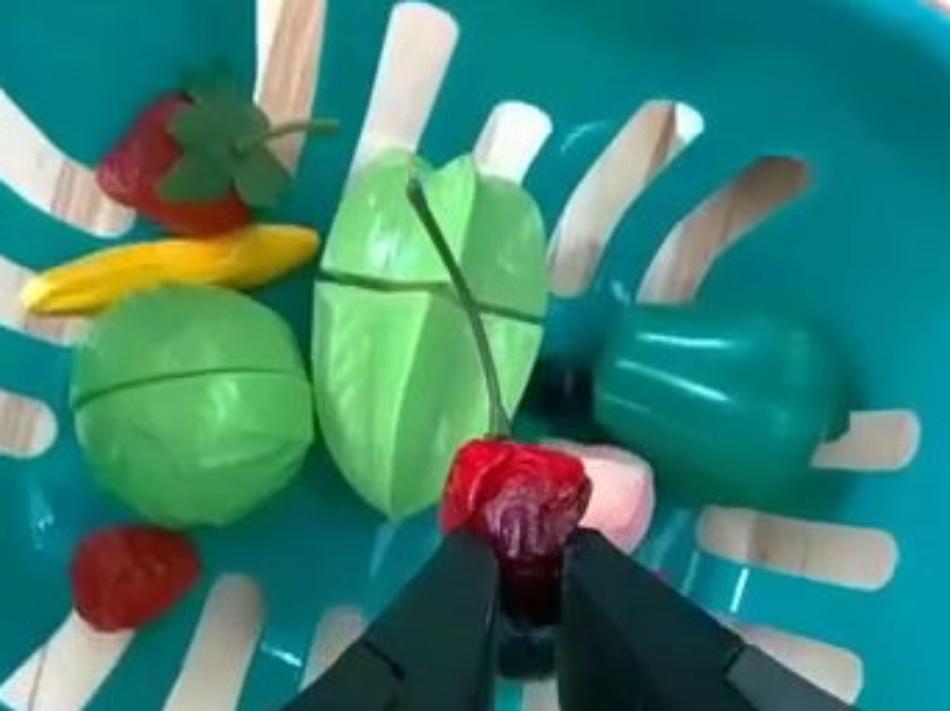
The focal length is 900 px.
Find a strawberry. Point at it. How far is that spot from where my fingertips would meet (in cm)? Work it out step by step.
Where the fingertips would meet: at (539, 577), depth ≈ 11.0 cm
Strawberry: at (137, 565), depth ≈ 19.3 cm
Forward = object depth - fingertip depth = 19.3 - 11.0 = 8.3 cm
Right of the fingertips ≈ -7.8 cm
Down from the fingertips ≈ 1.2 cm
Total distance = √(forward² + right² + down²) = √(8.3² + (-7.8)² + 1.2²) = 11.5 cm
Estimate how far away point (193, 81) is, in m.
0.190
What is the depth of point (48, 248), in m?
0.198
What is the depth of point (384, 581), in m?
0.218
